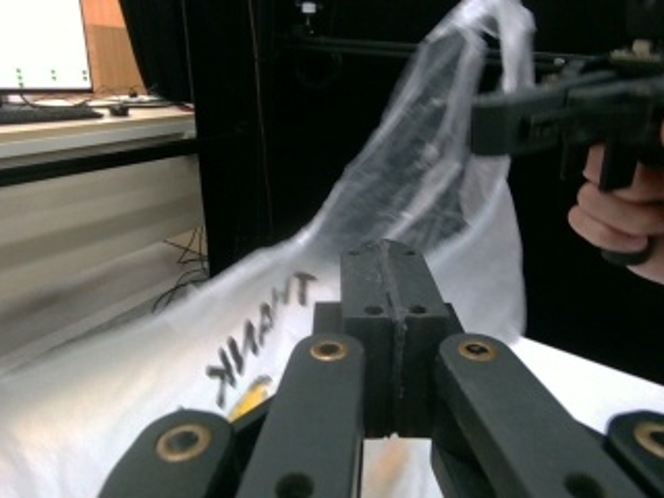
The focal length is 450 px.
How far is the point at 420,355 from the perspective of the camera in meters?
0.080

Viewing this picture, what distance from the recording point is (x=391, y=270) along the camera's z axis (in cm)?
9.7

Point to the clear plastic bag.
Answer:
(413,177)

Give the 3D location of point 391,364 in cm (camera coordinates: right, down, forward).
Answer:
(1.1, 2.1, 8.0)

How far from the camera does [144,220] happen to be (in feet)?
5.897

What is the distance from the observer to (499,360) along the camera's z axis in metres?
0.069

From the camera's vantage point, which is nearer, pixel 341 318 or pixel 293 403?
pixel 293 403

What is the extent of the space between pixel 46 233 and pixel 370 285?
5.543ft

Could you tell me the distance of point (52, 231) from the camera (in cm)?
150.3

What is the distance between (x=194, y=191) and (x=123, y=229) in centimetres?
36.3

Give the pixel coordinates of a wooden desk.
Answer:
(28, 129)

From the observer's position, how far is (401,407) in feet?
0.265

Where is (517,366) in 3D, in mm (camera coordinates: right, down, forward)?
(28, 18, 67)

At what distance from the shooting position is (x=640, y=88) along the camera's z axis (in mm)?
189

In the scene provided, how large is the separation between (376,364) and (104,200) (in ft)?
5.792

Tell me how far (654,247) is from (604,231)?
0.099 ft

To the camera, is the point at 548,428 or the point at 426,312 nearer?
the point at 548,428

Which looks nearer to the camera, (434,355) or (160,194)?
(434,355)

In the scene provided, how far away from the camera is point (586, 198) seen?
244 mm
